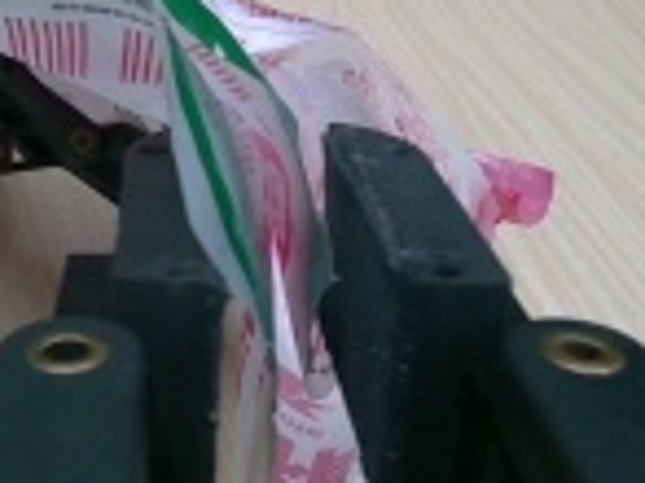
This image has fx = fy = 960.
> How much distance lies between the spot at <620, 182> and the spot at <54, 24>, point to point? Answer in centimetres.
About 31.0 centimetres apart.
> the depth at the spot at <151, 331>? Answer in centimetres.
I'd estimate 7.7 centimetres.
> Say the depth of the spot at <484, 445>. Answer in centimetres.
8.3 centimetres, roughly.
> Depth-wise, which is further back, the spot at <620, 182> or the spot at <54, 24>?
My answer is the spot at <620, 182>.
